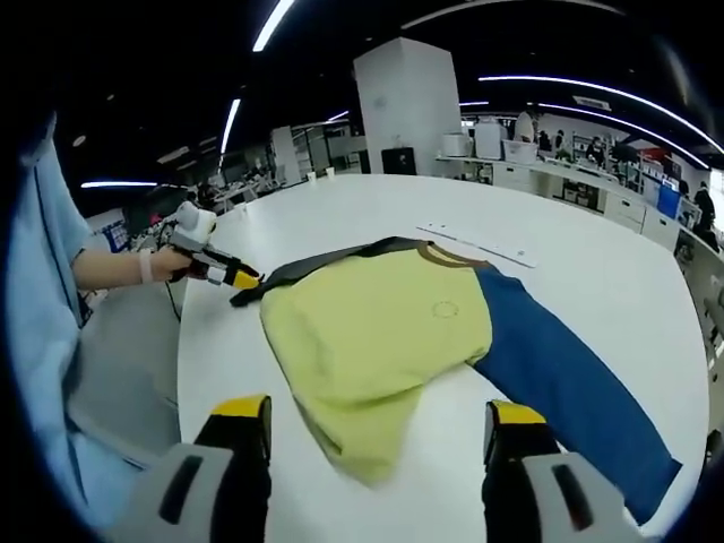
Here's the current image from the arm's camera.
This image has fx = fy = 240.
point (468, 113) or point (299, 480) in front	point (299, 480)
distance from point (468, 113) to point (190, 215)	6.33 m
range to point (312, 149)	4.91 m
